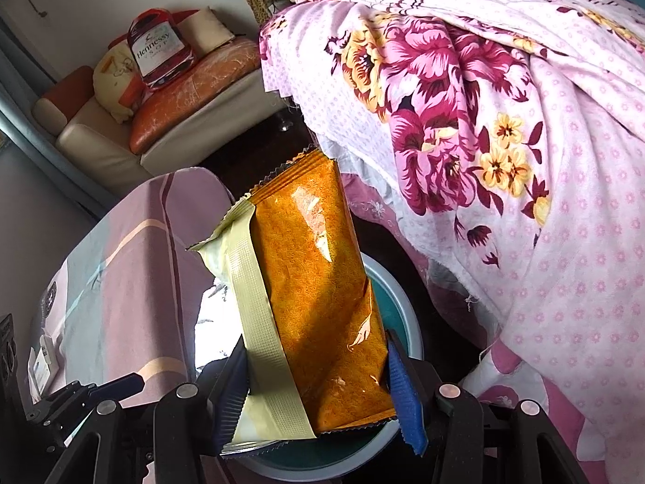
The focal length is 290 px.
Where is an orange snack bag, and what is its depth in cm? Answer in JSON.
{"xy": [319, 291], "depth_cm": 10.6}
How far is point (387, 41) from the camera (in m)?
0.212
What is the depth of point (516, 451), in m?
0.049
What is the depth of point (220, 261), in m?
0.128
